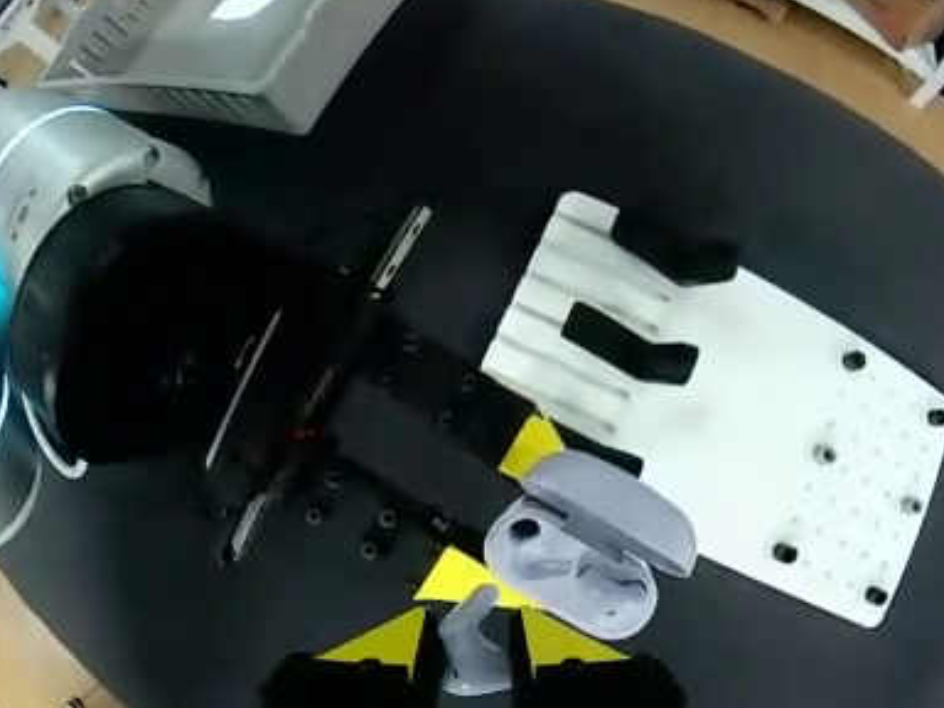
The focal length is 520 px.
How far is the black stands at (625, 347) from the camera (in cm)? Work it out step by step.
True span ≈ 6.7 cm
Endpoints: (563, 323), (691, 373)
Apparent span = √((691 - 563)² + (373 - 323)²) = 137 px
Distance = focal length × true span / apparent span = 520 × 6.7 / 137 = 25.4 cm
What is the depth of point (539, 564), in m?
0.132
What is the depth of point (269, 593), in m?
0.293
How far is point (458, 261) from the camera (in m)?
0.292
